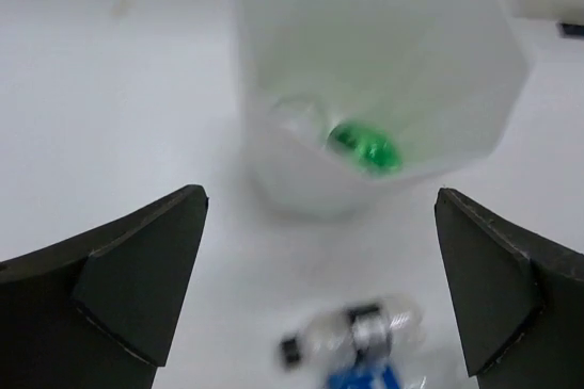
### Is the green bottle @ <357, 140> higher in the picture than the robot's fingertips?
Yes.

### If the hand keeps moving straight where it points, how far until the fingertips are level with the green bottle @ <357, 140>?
25.2 cm.

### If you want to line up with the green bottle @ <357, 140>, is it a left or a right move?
Right.

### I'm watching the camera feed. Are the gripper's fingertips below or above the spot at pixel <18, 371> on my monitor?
Above.

